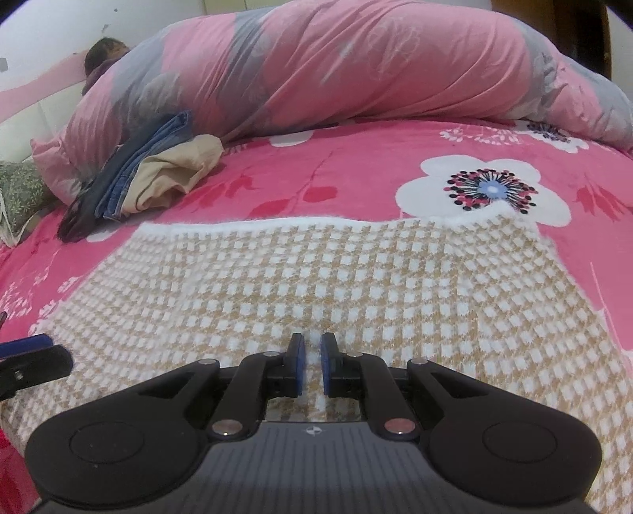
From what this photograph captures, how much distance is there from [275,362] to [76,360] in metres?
0.190

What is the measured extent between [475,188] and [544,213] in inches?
3.93

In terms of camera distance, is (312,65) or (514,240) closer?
(514,240)

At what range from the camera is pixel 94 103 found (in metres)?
0.438

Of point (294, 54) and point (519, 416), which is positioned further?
point (294, 54)

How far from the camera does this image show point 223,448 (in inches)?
1.91

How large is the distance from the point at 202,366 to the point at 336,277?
0.111 meters

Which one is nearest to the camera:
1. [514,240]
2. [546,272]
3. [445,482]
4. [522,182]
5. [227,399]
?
[445,482]

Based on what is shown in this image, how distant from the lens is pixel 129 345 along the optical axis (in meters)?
0.185

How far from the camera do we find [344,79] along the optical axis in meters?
0.465

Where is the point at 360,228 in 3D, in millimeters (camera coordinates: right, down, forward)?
(34, -31, 215)

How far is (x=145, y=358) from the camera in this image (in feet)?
0.560

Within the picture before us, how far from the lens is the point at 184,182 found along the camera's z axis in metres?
0.467

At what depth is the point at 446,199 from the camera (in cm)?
32.7

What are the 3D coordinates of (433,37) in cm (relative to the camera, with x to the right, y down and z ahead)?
(22.1, -43.2, 38.4)

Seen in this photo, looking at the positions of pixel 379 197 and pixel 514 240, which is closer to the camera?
pixel 514 240

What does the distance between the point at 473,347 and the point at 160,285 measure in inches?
9.11

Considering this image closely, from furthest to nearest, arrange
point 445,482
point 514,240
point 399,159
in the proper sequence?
point 399,159 → point 514,240 → point 445,482

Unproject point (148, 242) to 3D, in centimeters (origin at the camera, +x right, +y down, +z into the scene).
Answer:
(-17.3, -3.0, 27.3)

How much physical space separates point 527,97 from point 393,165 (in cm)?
43.0

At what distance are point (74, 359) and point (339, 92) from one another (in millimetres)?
577

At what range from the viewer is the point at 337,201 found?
36.3 centimetres

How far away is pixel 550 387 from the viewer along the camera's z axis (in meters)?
0.103
